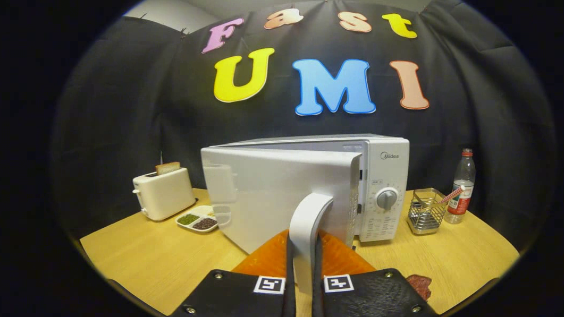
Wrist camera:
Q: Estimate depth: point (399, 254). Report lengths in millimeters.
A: Around 219 mm
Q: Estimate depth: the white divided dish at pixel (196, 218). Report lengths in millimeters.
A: Around 463 mm
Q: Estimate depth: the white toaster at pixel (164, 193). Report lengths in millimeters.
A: Around 477 mm
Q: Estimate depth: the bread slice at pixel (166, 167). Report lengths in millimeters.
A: Around 521 mm
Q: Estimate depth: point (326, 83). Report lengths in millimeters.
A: Around 645 mm
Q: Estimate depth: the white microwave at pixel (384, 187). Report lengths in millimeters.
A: Around 243 mm
